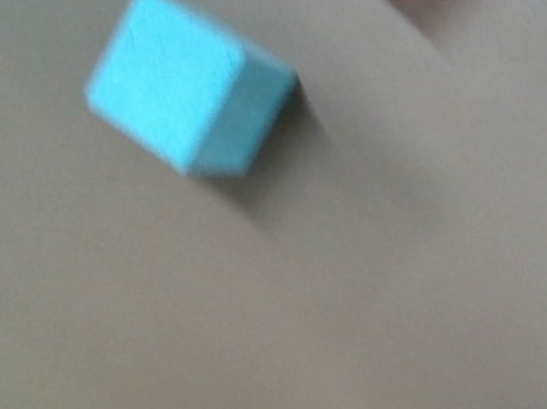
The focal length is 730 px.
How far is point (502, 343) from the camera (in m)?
0.35
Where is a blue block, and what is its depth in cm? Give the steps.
Pixel: (197, 93)
Edges: (108, 46), (265, 134)
Size in pixels = √((265 - 108)² + (134 - 46)²) = 180 px
True size ≈ 8.5 cm
Depth = focal length · true size / size in pixels = 730 · 8.5 / 180 = 34.5 cm
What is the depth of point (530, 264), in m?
0.35
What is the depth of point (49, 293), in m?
0.42
